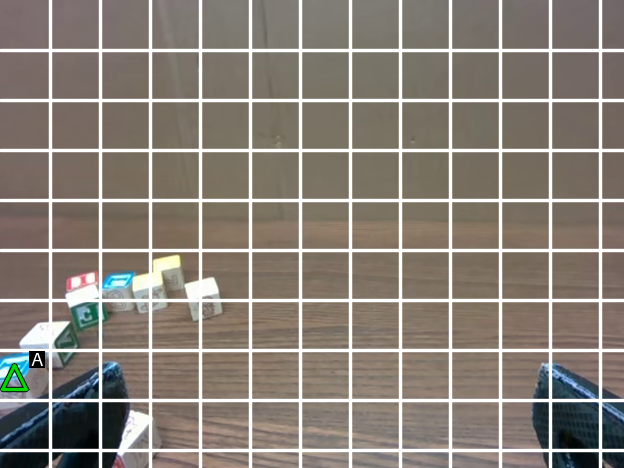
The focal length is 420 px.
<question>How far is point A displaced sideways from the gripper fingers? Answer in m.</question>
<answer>left 0.246 m</answer>
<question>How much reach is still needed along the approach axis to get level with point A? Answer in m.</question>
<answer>about 0.177 m</answer>
